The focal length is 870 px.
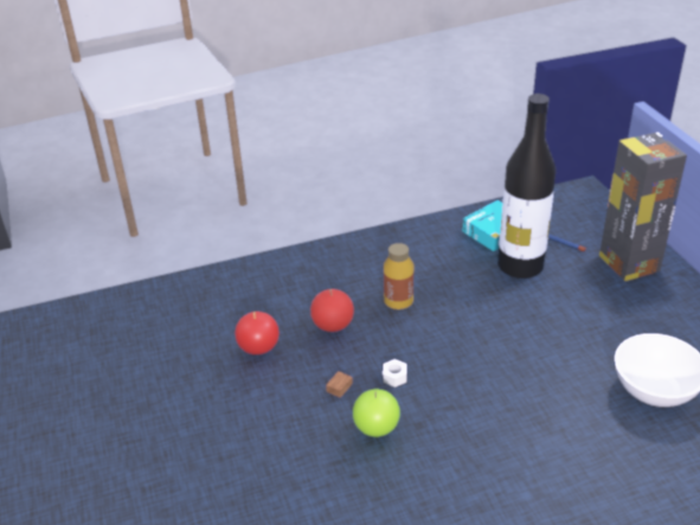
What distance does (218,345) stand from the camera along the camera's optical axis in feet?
4.246

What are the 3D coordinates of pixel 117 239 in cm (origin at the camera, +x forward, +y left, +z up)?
(289.2, 75.7, 7.4)

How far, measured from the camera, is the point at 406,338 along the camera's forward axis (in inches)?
50.81

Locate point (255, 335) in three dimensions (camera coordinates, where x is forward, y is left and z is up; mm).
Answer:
(1238, 133, -104)

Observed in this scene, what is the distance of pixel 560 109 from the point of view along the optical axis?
9.016ft

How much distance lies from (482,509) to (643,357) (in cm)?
34.8

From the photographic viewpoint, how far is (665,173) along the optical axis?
4.157 ft

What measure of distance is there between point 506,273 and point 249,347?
438mm

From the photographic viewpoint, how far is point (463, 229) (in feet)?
4.903

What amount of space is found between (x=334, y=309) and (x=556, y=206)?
51.3 centimetres

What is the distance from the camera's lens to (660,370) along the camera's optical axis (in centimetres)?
120.9

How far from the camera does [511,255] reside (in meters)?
1.374

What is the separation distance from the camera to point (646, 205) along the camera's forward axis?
1.293m

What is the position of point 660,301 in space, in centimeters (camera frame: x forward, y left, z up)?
(133.5, -48.4, -6.1)

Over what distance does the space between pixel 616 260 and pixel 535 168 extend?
0.764ft

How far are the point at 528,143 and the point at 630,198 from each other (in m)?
0.185

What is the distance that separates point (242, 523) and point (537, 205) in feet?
2.064

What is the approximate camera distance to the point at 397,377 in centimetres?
120.4
